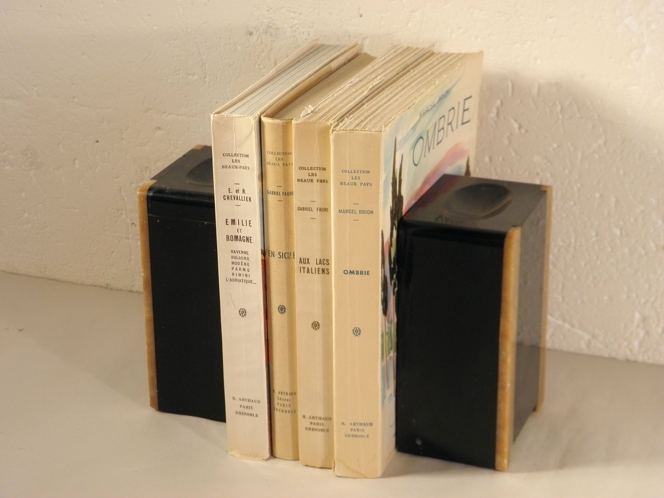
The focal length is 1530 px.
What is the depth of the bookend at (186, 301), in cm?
98.7
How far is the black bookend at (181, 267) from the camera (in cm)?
98.7
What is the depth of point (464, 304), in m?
0.90
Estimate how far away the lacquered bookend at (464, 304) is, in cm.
93.1
